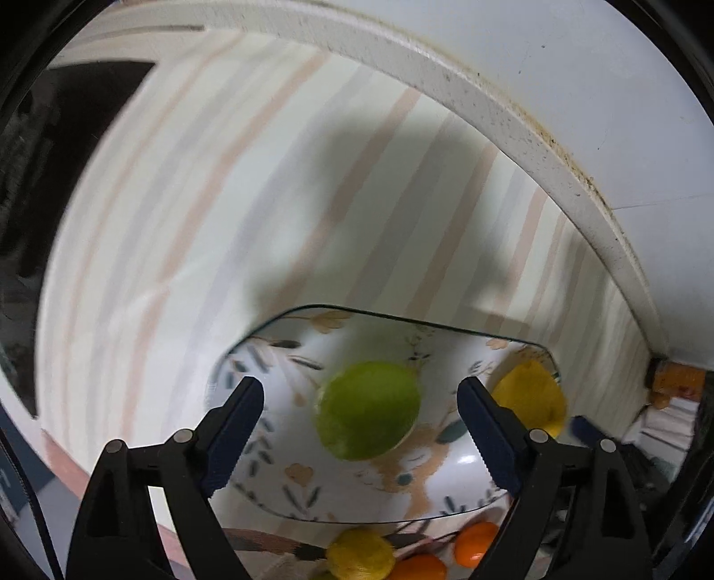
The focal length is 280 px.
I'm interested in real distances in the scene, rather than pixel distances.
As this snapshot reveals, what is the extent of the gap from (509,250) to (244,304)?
19.7 centimetres

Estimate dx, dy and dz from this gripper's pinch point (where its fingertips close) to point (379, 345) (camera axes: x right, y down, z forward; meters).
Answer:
(0.012, -0.010, 0.030)

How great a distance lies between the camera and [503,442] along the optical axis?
0.07 meters

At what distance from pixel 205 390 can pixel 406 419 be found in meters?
0.13

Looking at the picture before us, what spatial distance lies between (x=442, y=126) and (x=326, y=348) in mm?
183

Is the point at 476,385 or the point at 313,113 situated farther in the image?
the point at 313,113

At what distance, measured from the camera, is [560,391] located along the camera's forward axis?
136mm

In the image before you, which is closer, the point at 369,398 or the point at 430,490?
the point at 369,398

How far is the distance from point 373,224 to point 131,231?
0.17 meters

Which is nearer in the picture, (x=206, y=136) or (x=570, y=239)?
(x=206, y=136)

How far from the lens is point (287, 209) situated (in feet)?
0.52

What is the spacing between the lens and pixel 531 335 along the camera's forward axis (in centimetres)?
20.1

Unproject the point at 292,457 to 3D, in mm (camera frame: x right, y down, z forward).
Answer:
(-45, 106, 162)

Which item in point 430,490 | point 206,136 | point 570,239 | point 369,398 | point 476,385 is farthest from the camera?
point 570,239

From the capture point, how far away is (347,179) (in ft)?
0.54

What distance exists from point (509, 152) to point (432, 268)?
131 millimetres

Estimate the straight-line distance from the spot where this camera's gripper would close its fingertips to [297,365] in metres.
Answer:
0.04

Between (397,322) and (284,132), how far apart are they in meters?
0.14

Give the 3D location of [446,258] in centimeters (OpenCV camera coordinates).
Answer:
(6.0, -3.0, 18.0)

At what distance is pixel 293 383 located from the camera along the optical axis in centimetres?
15.9

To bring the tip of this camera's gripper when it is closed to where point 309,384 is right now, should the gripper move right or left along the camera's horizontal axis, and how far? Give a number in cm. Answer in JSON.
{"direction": "left", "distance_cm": 3.0}

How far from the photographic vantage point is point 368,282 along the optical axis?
0.563ft

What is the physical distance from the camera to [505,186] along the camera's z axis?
0.19 meters

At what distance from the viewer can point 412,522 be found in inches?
7.71

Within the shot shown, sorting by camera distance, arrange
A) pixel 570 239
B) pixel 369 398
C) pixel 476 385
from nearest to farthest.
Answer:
1. pixel 476 385
2. pixel 369 398
3. pixel 570 239

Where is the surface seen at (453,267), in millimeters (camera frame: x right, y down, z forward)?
(65, -25, 182)

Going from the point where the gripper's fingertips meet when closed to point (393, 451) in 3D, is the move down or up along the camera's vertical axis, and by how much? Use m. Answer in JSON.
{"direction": "down", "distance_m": 0.073}
